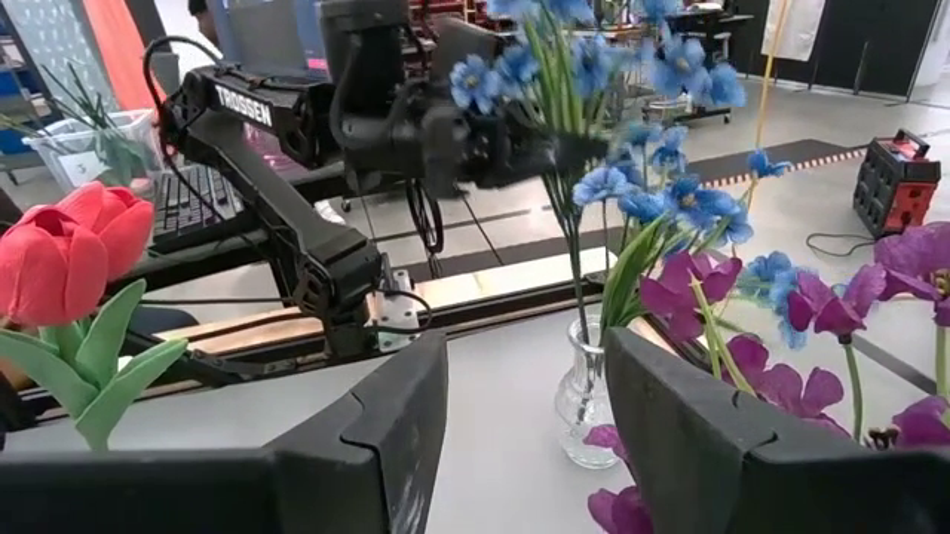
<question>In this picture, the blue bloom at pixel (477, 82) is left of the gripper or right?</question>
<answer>left</answer>
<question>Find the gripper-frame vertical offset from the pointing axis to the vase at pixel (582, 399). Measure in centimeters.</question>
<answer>down: 19.1</answer>
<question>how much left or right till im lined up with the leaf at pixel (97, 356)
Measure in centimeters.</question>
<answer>left: 19.0</answer>
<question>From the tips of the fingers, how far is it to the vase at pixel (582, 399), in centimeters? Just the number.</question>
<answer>32.1</answer>
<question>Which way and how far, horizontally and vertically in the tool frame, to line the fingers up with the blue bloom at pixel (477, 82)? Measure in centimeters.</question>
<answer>left: 1.3 and up: 6.0</answer>
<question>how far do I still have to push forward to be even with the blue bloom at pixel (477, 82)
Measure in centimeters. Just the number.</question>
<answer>22.0</answer>
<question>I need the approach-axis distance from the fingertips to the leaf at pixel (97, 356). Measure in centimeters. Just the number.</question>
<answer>9.7</answer>
